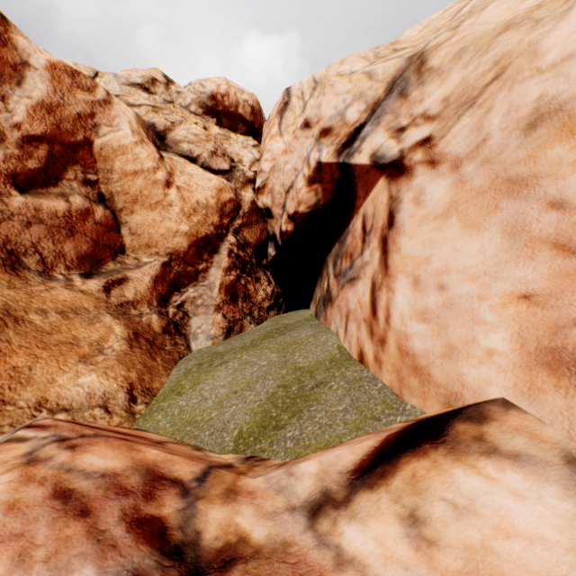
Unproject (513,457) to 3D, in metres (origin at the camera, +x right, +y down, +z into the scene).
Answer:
(1.97, 1.48, 2.52)

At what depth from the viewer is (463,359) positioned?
3586 mm

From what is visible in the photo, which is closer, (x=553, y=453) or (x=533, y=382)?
(x=553, y=453)

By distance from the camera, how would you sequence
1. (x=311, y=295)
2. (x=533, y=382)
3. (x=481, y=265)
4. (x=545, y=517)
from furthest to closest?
1. (x=311, y=295)
2. (x=481, y=265)
3. (x=533, y=382)
4. (x=545, y=517)

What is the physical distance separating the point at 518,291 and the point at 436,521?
239 cm

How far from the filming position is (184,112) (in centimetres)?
1176

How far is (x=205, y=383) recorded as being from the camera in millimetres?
6902

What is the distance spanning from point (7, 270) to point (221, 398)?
509 centimetres

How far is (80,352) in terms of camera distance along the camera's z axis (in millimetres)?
5953

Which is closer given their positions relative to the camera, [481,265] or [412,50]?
[481,265]

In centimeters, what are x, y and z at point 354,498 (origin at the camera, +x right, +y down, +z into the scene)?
(60, 191, 261)

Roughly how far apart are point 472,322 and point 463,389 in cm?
82

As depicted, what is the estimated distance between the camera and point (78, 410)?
17.6ft

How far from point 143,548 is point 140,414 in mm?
4658

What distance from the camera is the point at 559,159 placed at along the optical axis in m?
2.97

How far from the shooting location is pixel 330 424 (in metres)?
4.32

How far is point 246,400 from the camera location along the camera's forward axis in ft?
19.2

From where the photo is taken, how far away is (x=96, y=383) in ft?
19.1

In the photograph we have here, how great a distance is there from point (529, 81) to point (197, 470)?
19.7 feet

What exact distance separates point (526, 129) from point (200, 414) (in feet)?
22.6

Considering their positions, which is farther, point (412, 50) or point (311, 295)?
point (311, 295)

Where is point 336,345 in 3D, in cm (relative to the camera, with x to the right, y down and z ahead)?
(121, 144, 725)

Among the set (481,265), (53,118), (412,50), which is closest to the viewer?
(481,265)
